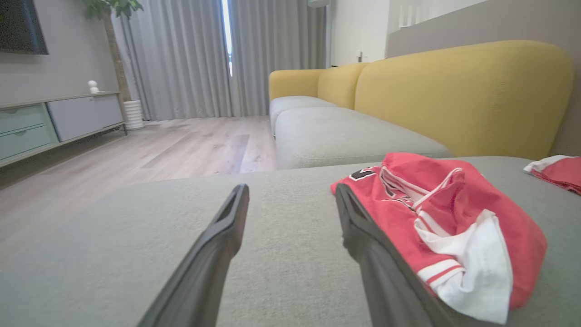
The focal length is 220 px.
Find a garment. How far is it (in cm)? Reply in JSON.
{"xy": [469, 241], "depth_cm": 17.3}
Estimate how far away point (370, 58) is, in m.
1.999
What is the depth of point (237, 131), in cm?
254.0
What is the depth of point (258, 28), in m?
3.194
